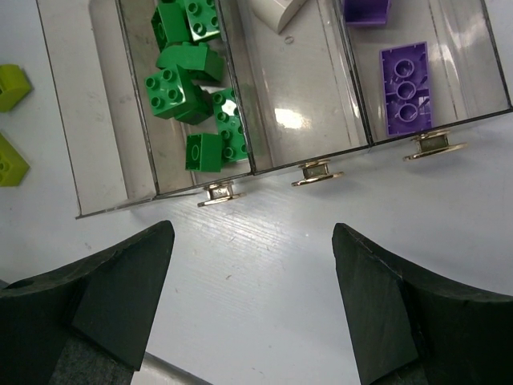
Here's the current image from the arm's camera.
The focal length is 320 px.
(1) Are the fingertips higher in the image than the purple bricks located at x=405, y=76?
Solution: No
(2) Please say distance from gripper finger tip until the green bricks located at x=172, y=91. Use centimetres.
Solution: 14.8 cm
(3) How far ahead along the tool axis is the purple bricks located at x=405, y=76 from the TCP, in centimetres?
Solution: 12.6 cm
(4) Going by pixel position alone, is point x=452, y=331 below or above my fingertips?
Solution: Below
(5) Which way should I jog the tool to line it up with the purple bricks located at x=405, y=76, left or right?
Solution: Right
